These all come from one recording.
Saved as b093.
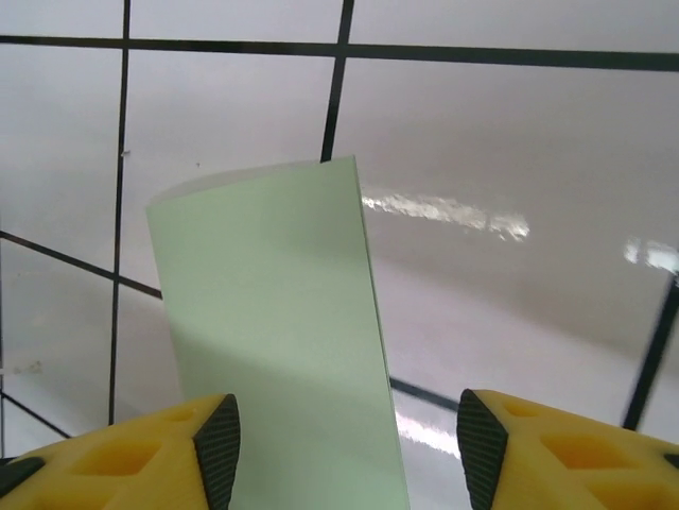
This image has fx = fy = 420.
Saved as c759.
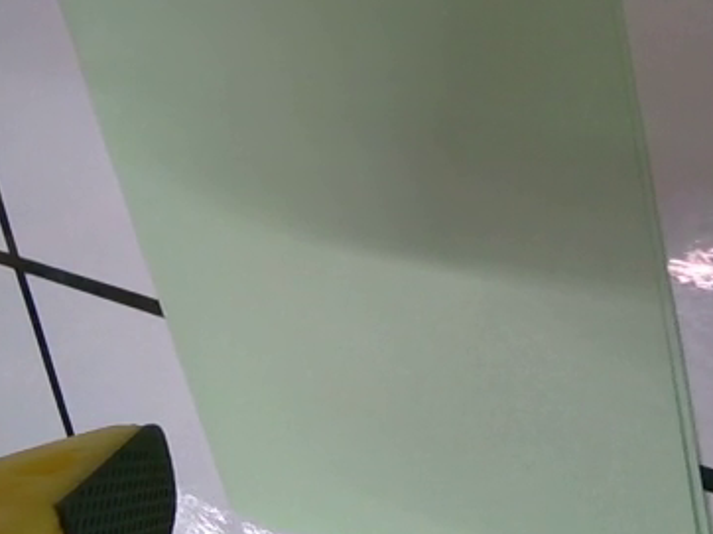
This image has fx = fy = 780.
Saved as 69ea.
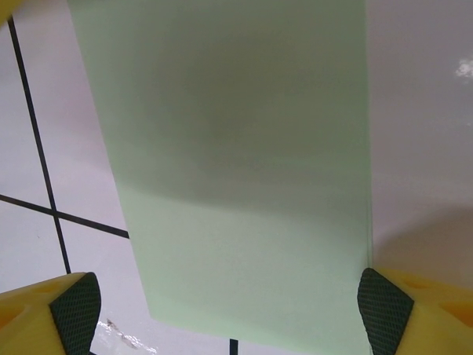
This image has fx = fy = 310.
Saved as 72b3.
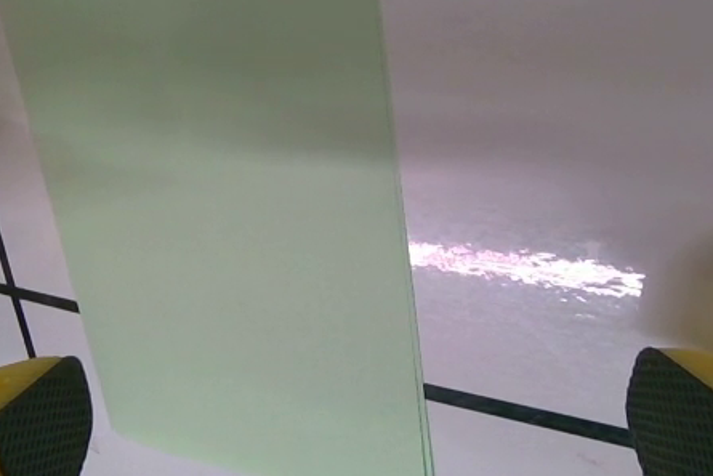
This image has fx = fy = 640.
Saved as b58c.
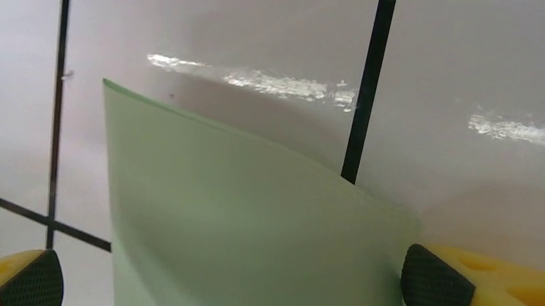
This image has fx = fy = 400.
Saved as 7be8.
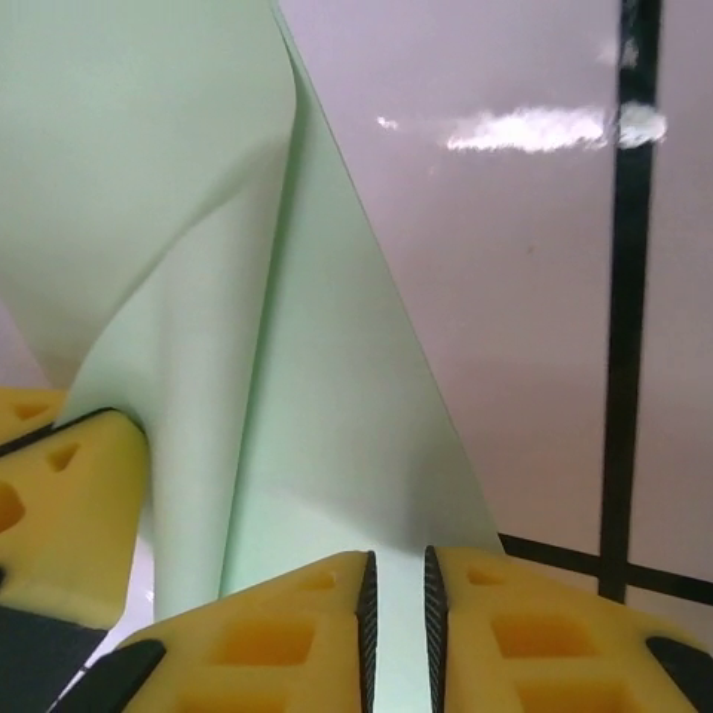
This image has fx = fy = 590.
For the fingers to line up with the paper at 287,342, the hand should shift 2 cm to the left.
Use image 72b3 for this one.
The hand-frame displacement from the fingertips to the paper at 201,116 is 3 cm to the left, 2 cm up and 5 cm forward.
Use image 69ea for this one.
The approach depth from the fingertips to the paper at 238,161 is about 3 cm.
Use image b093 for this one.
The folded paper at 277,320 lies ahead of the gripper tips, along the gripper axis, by 6 cm.
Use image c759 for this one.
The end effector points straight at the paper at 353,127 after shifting 2 cm to the left and 3 cm up.
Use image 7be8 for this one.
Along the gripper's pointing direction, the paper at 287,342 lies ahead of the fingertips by 2 cm.
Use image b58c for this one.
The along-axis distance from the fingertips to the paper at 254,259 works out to 2 cm.
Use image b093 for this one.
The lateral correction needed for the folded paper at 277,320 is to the left.
